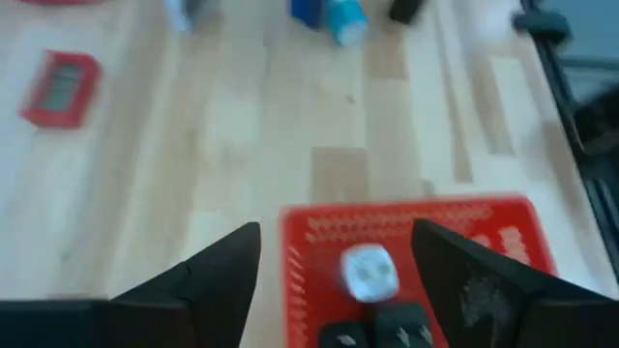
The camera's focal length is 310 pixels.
Quick one: the white power adapter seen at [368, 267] relative to the gripper fingertips, in centimetres, axes x right, y down, z forward?
(2.4, 3.5, 7.7)
